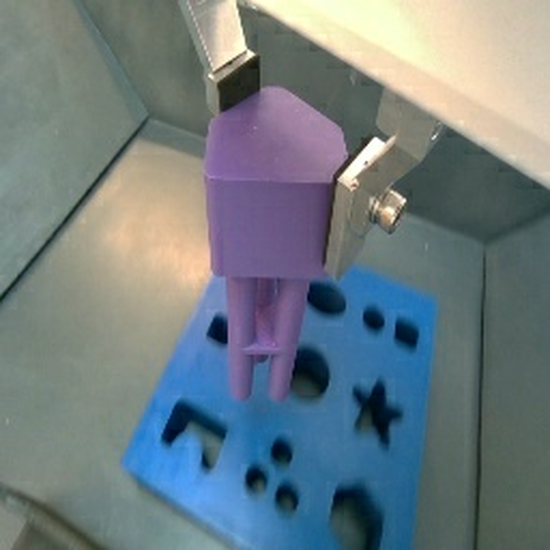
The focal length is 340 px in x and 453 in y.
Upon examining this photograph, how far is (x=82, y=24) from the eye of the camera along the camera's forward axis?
1.639 ft

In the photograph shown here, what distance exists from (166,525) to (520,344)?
0.36m

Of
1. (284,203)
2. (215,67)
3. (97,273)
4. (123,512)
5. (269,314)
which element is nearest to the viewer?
(284,203)

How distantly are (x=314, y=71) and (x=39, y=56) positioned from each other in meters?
0.37

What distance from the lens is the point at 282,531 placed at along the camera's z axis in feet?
0.83

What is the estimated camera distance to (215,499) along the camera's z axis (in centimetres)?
26.3

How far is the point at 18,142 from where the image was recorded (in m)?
0.43

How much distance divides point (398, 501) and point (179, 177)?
1.362ft

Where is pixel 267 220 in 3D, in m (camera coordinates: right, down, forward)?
(-0.001, -0.016, 0.135)

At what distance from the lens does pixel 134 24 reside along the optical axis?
48.2cm

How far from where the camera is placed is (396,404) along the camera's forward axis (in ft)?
0.98

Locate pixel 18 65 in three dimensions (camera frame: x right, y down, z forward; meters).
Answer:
(-0.327, -0.205, 0.434)

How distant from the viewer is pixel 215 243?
0.464 ft

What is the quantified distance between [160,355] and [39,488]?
0.454 feet

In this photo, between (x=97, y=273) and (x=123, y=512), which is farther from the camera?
(x=97, y=273)

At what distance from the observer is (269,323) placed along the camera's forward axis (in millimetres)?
190

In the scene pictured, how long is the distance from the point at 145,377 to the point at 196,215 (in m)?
0.18

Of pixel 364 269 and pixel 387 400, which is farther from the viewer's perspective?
pixel 364 269

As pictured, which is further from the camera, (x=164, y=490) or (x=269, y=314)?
(x=164, y=490)

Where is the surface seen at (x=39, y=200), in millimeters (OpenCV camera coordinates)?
(-301, -73, 436)

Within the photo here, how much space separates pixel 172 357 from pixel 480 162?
38.5 centimetres

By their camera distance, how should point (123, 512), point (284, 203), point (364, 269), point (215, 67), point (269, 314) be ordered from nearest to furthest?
point (284, 203)
point (215, 67)
point (269, 314)
point (123, 512)
point (364, 269)

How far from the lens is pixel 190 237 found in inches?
17.65
